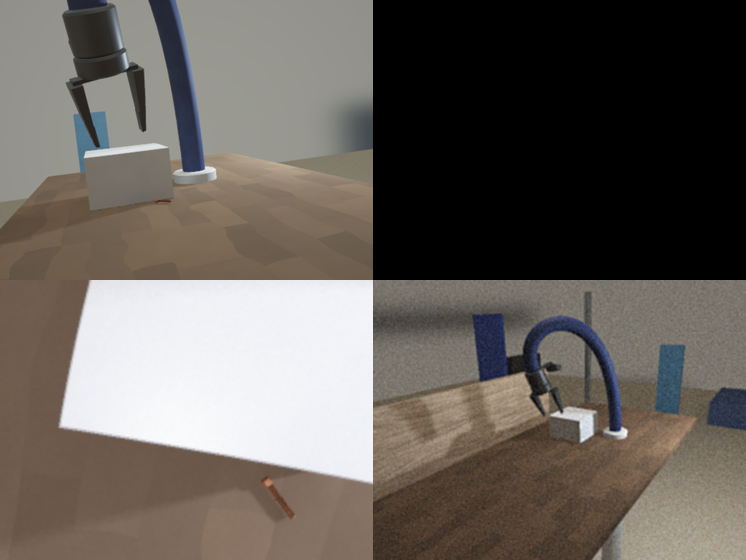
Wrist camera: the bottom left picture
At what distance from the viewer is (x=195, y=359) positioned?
170 millimetres

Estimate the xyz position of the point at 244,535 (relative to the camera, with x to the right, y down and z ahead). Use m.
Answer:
(0.034, 0.067, 0.259)

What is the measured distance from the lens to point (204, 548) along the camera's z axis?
0.257 meters

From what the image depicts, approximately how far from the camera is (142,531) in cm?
25.3

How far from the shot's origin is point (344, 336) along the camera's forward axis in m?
0.177

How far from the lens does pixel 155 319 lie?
0.169 meters

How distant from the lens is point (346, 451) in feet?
0.578

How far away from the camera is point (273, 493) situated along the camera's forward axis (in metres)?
0.257

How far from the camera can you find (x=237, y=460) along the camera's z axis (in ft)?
0.851

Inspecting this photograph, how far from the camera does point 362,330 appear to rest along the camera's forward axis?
0.178 m
